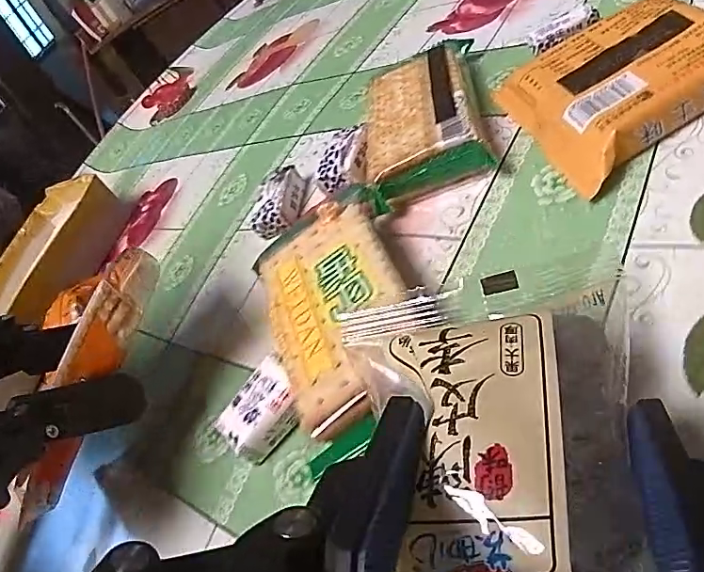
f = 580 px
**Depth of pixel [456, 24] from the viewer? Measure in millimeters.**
I'd estimate 319 mm.

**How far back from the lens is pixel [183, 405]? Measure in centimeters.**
That's 24.1 cm.

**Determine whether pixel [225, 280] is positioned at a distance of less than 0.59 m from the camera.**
yes

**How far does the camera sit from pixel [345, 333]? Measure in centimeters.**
17.6 cm.

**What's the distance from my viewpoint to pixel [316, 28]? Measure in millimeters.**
I'd estimate 452 mm.

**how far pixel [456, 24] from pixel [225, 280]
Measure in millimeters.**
I'd say 198 mm.

